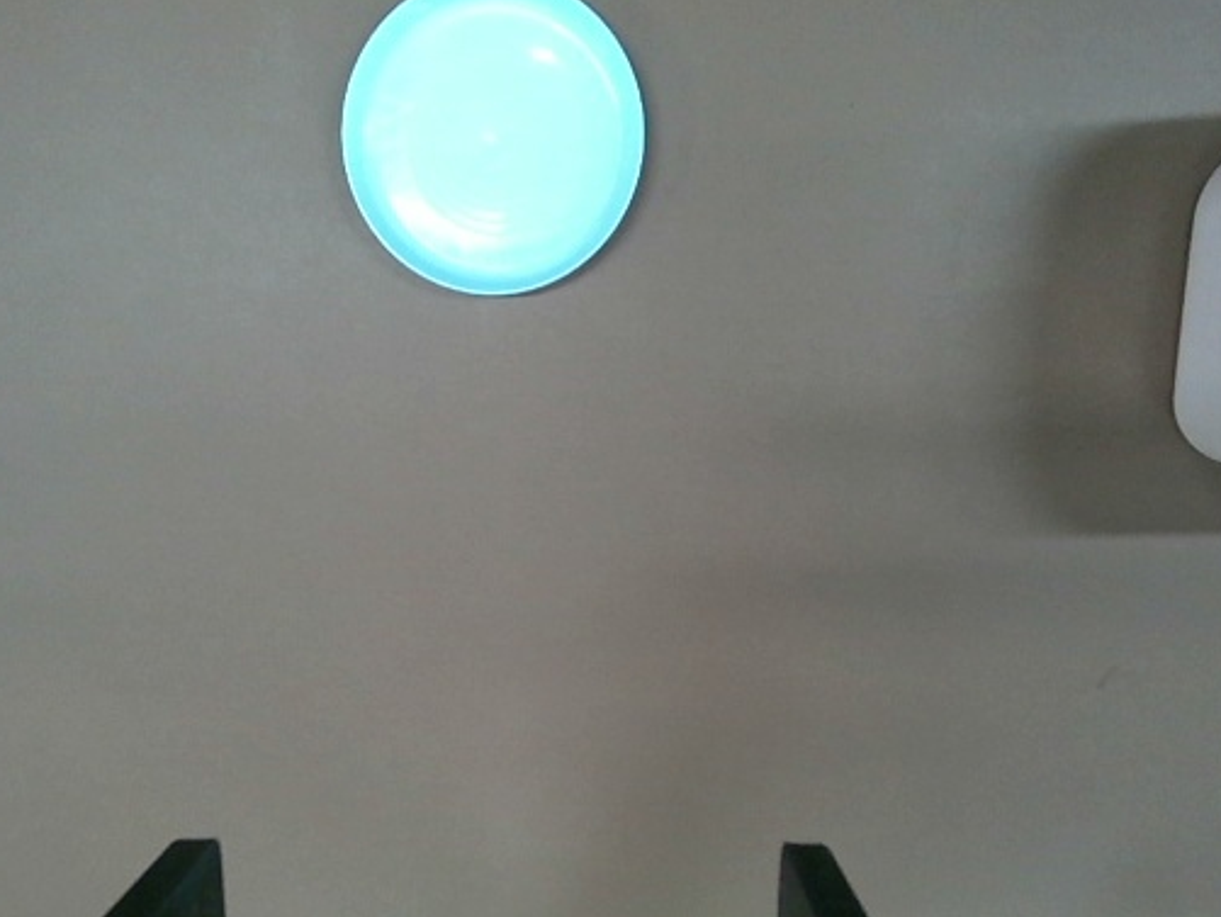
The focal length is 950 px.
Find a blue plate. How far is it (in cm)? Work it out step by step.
Location: (494, 110)
Edge pixels: (344, 132), (643, 132)
Span in pixels = 643 - 344 = 299 px
Physical span ≈ 18.3 cm
Distance from the camera = focal length · physical span / span in pixels = 950 · 18.3 / 299 = 58.1 cm
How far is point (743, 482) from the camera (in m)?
0.632
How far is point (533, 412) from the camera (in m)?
0.627
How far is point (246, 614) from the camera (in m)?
0.672
